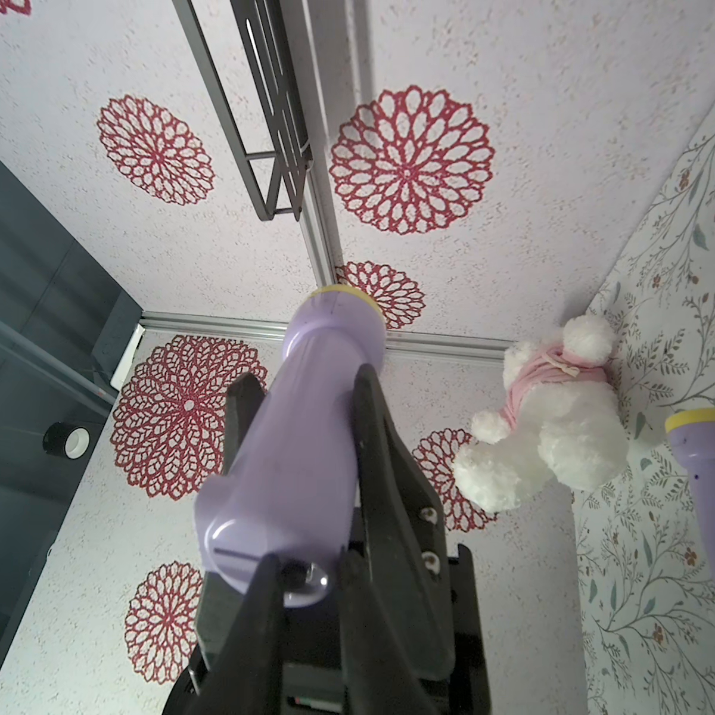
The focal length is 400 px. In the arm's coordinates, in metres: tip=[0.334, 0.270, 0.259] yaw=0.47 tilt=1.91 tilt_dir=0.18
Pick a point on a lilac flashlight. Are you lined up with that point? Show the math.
Lilac flashlight: pixel (300, 434)
Spot straight below the gripper: (314, 579)
Offset right in the image ≈ 0.018 m (measured in the arm's xy plane; from this camera angle, the point appears left of the landing spot)
Offset up in the image ≈ -0.026 m (measured in the arm's xy plane; from this camera angle, the point appears above the landing spot)
Image right, in the arm's axes = (cos(yaw), sin(yaw)) = (cos(0.47), sin(0.47)) = (0.892, 0.453)
Image up, in the arm's axes = (-sin(yaw), cos(yaw)) = (-0.453, 0.892)
Move = offset right × image right + offset up × image up = 0.018 × (0.892, 0.453) + (-0.026) × (-0.453, 0.892) = (0.028, -0.015) m
New position = tip + move = (0.334, 0.270) + (0.028, -0.015) = (0.362, 0.255) m
Distance to move = √(0.028² + (-0.015)²) = 0.032 m
Lined up (within 0.02 m)? 0.032 ≥ 0.02, so no
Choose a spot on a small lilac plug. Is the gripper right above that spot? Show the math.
Small lilac plug: pixel (310, 583)
Spot straight below the gripper: (314, 579)
Offset right in the image ≈ -0.004 m
Offset up in the image ≈ -0.002 m
Image right, in the arm's axes = (cos(yaw), sin(yaw)) = (cos(0.47), sin(0.47)) = (0.892, 0.453)
Image up, in the arm's axes = (-sin(yaw), cos(yaw)) = (-0.453, 0.892)
Move = offset right × image right + offset up × image up = -0.004 × (0.892, 0.453) + (-0.002) × (-0.453, 0.892) = (-0.003, -0.004) m
New position = tip + move = (0.334, 0.270) + (-0.003, -0.004) = (0.331, 0.266) m
Distance to move = √((-0.003)² + (-0.004)²) = 0.005 m
Lined up (within 0.02 m)? 0.005 < 0.02, so yes
